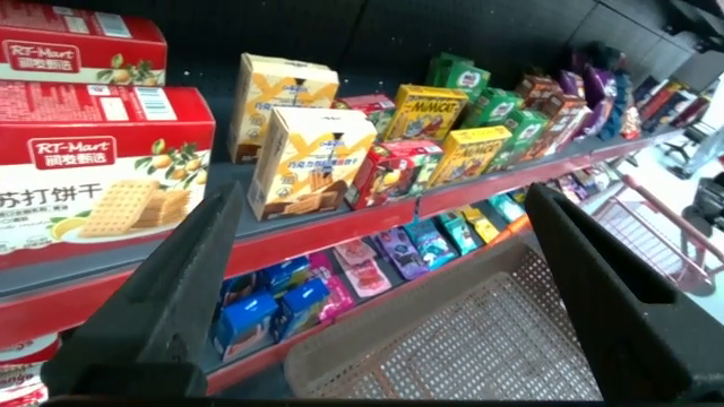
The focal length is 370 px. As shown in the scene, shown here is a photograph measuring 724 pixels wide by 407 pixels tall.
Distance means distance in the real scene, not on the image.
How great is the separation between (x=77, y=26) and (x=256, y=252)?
28.4 centimetres

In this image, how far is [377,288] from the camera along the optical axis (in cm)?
96.0

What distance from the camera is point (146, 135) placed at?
0.300 metres

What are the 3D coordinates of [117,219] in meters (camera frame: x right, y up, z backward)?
(-0.221, -0.016, -0.340)

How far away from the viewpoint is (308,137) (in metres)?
0.392

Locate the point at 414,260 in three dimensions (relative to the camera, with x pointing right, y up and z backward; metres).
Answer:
(0.165, -0.170, -1.080)

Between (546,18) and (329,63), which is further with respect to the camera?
(546,18)

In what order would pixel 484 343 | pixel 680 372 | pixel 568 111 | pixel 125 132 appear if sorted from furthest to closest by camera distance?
pixel 568 111 → pixel 484 343 → pixel 125 132 → pixel 680 372

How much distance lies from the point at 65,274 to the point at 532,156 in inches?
35.57

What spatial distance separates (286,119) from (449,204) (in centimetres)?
41.7

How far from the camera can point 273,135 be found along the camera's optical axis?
401 mm

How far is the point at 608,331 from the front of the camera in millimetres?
83

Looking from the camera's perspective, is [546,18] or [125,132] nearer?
[125,132]

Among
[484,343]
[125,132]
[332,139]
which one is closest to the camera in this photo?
[125,132]

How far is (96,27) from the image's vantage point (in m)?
0.358

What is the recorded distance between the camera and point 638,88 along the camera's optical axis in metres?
1.714

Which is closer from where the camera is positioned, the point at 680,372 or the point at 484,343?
the point at 680,372

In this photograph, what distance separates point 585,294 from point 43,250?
1.313ft

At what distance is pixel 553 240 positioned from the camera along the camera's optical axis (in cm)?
10.7

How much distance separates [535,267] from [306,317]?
507 millimetres

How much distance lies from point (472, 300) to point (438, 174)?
26.0cm

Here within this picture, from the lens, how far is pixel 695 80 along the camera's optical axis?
77.49 inches

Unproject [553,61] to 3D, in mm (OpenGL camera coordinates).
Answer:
(613, 441, -1149)
